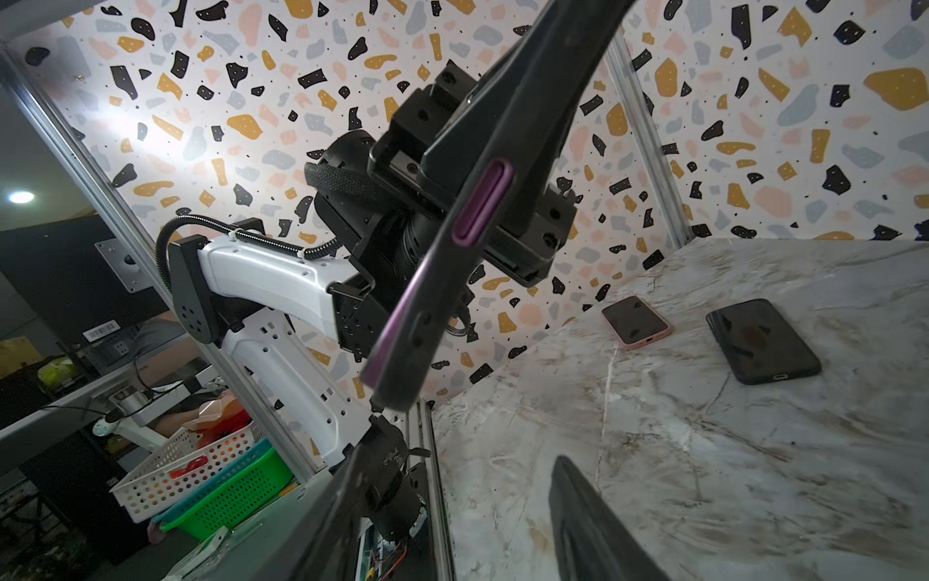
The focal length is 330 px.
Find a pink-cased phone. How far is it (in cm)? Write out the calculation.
Location: (635, 322)
Edges: (615, 333), (653, 311)
Apparent size = √((653 - 615)² + (333 - 311)²) = 44 px
True size ≈ 7.5 cm
Depth = focal length · true size / apparent size = 330 · 7.5 / 44 = 56.2 cm
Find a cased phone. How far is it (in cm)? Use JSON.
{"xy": [453, 226], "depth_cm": 7.1}
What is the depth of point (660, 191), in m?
0.774
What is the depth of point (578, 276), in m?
0.789
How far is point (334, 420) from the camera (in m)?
0.396
